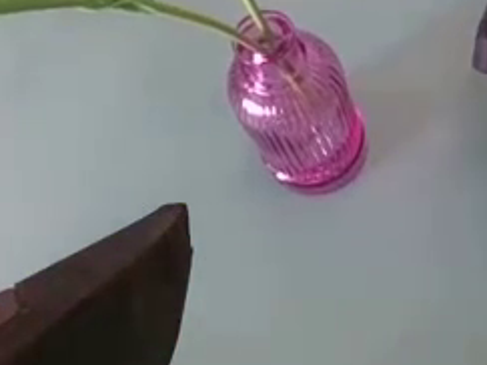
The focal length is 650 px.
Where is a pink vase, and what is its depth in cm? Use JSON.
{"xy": [297, 113], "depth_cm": 32.2}
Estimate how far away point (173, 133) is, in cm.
42.8
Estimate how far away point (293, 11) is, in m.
0.457
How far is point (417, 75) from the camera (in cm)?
41.8
